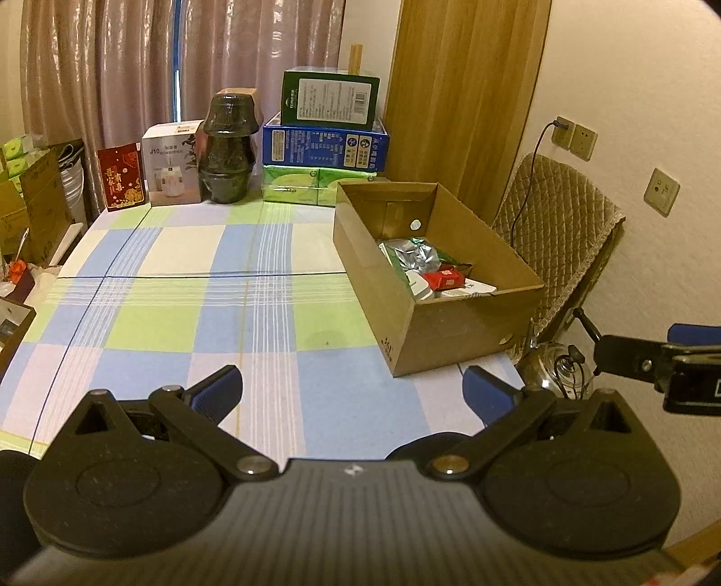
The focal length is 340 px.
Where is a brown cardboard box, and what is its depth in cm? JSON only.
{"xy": [460, 329], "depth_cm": 39.6}
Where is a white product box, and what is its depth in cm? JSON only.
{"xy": [174, 165], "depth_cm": 65.1}
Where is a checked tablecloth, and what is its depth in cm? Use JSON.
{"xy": [203, 316], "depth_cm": 46.7}
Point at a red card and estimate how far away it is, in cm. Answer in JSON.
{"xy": [122, 178], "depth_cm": 62.5}
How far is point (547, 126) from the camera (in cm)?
81.1
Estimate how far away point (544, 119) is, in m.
0.846
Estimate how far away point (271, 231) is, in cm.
67.1
